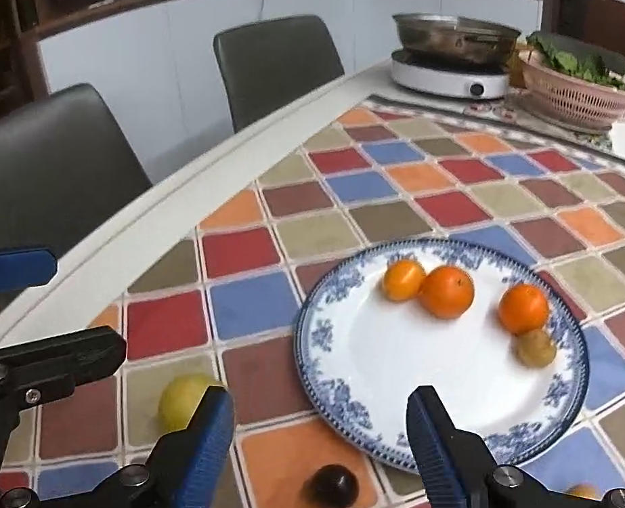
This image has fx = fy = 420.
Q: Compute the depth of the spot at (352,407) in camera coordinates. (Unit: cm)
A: 24.4 cm
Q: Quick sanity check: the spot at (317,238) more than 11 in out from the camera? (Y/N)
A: Y
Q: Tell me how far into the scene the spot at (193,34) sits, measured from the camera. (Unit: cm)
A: 104.7 cm
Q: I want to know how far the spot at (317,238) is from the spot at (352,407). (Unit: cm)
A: 19.2 cm
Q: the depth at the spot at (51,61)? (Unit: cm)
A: 71.9 cm
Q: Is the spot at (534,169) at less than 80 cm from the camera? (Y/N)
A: Y
